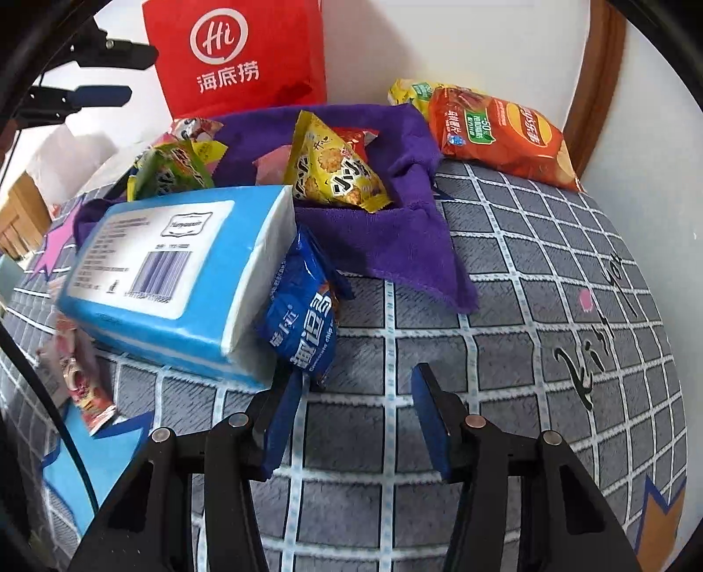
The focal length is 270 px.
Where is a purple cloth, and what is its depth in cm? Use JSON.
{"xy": [404, 243], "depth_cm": 14.1}
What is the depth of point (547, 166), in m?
0.219
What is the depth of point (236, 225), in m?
0.104
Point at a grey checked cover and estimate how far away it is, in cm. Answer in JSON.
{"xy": [357, 497], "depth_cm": 9.8}
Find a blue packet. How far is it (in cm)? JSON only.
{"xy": [298, 324], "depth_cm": 10.3}
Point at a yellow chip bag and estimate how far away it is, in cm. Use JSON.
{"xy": [325, 171], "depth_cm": 14.9}
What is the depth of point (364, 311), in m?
0.150
